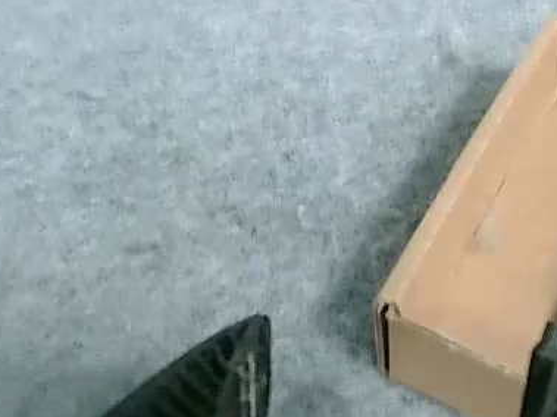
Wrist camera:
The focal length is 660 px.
(1) I'd like the distance from the camera to point <498, 115>.
Solution: 0.215 m
(2) What's the distance from my viewpoint to point <127, 225>?
Solution: 0.261 m
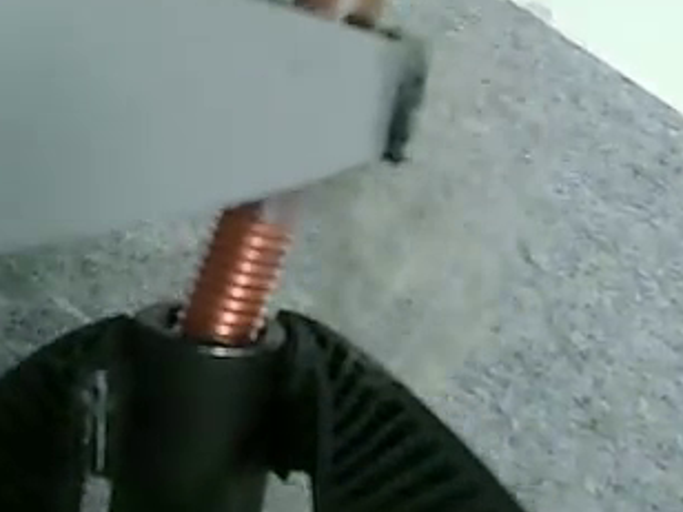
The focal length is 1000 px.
(3) I'd like the distance from the camera to the black sleeve near <185, 493>.
Solution: 0.116 m
(4) What's the distance from my viewpoint to point <491, 247>?
Solution: 0.344 m
